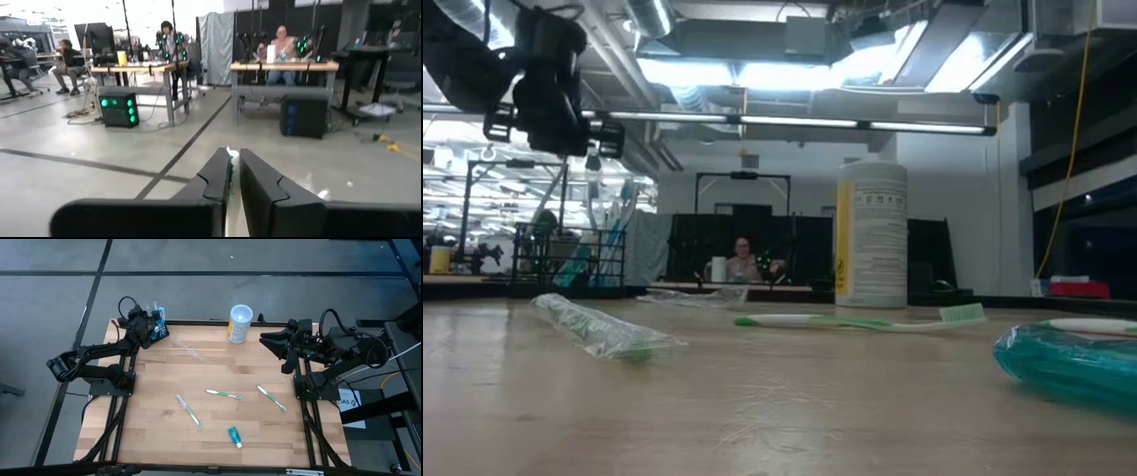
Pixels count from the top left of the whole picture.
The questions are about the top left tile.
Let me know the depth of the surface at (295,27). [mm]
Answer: approx. 3813 mm
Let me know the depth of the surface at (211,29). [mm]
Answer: approx. 4700 mm
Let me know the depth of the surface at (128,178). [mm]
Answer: approx. 1908 mm
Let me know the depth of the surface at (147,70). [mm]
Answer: approx. 2768 mm
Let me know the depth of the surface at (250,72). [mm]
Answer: approx. 2844 mm
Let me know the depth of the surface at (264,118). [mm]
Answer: approx. 3174 mm
